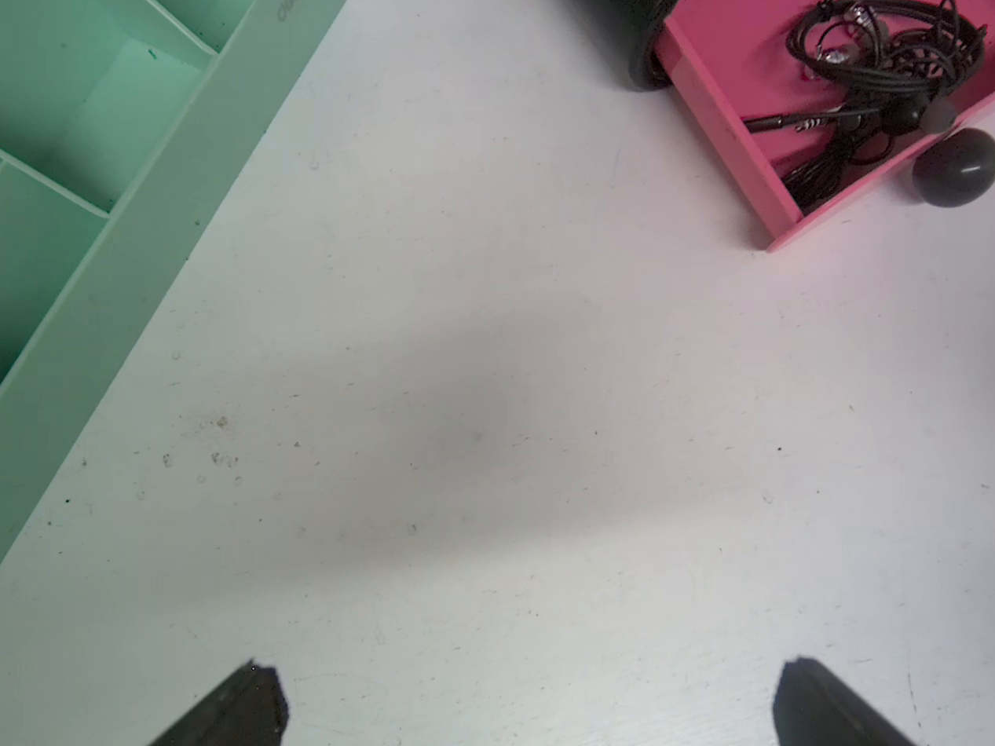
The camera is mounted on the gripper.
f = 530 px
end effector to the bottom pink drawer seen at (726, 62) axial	238 mm
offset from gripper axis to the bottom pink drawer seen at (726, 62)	97 mm to the right, 105 mm up
